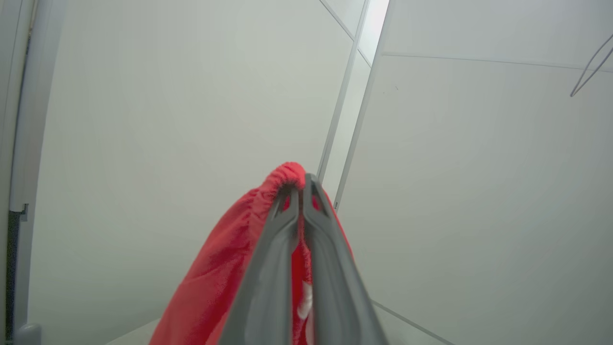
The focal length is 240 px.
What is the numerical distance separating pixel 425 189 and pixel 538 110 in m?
0.39

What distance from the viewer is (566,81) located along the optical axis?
0.61 meters

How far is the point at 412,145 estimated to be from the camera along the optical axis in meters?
0.81

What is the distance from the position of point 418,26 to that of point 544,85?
0.43m

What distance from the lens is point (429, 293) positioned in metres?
0.76

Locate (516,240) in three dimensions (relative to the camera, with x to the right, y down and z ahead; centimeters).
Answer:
(61.1, 22.4, 66.0)

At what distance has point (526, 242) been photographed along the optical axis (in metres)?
0.65

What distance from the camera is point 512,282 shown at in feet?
2.16

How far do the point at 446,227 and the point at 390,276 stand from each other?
10.16 inches

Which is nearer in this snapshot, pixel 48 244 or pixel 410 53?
pixel 48 244

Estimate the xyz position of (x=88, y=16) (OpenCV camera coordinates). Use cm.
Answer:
(-33.7, -22.8, 34.1)

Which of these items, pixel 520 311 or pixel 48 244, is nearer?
pixel 48 244

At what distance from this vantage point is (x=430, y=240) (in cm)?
77.0

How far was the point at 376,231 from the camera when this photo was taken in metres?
0.85

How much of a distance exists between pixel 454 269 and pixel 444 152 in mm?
376

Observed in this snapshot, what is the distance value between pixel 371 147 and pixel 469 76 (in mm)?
380

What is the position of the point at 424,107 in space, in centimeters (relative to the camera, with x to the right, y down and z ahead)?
(40.3, -19.5, 80.0)

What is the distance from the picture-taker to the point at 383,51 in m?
0.87

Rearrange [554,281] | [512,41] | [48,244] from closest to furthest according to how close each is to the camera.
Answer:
1. [48,244]
2. [554,281]
3. [512,41]

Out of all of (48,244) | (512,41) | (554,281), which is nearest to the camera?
(48,244)

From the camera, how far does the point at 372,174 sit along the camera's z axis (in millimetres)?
874

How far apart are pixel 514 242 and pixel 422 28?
75.3 cm

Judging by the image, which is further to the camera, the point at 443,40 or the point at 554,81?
the point at 443,40
